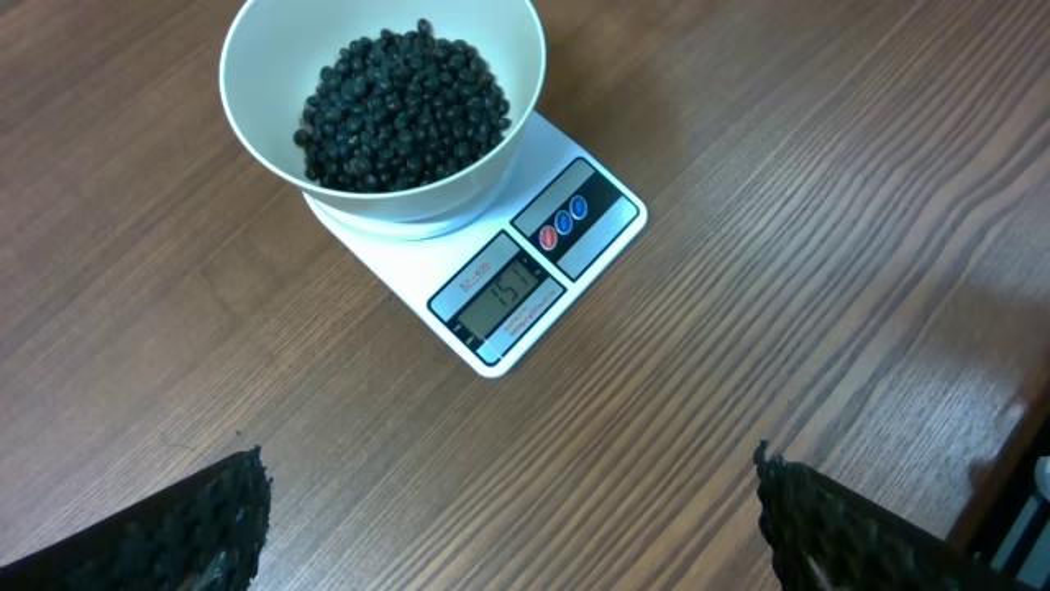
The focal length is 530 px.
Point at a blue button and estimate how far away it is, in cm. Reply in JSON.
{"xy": [578, 206], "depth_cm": 34.0}
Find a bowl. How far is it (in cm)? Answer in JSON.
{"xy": [289, 33], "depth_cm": 30.6}
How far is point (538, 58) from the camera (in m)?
0.28
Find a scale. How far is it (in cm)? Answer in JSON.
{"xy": [489, 268], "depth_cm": 32.5}
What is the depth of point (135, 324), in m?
0.33
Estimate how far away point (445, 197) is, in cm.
27.2
